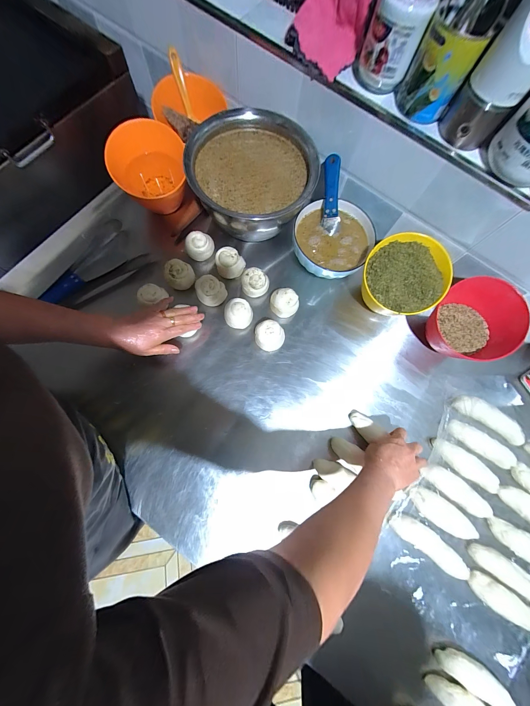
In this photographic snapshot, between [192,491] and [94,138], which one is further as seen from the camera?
[94,138]

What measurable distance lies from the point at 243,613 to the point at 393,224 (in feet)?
2.259

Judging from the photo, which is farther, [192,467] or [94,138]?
[94,138]

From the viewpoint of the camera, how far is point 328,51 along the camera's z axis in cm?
48.1

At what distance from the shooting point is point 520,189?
40.9 centimetres

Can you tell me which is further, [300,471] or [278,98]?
[278,98]

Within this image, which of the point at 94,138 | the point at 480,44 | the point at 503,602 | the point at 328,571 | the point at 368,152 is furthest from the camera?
the point at 94,138

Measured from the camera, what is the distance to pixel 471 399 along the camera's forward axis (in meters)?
0.522

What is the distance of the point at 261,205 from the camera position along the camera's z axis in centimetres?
49.8

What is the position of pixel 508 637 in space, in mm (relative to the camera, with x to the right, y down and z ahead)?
(425, 496, 435)

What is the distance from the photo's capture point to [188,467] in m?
0.484

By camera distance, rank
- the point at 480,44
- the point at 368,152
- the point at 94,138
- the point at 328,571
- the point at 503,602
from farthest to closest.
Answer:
the point at 94,138 → the point at 368,152 → the point at 503,602 → the point at 480,44 → the point at 328,571

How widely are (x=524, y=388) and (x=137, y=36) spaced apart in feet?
3.865

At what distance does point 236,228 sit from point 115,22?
583 millimetres

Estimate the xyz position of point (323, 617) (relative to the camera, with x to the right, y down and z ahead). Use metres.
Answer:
(0.050, 0.226, 0.213)

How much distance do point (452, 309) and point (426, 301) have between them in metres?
0.104

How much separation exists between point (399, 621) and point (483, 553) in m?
0.201

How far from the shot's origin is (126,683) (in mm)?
120

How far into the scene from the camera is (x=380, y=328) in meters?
0.583

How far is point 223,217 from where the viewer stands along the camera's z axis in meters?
0.509

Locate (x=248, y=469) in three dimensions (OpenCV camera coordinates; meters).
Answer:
(-0.034, 0.231, 0.495)

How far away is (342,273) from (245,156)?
0.325 meters

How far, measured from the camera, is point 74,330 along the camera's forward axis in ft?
1.300
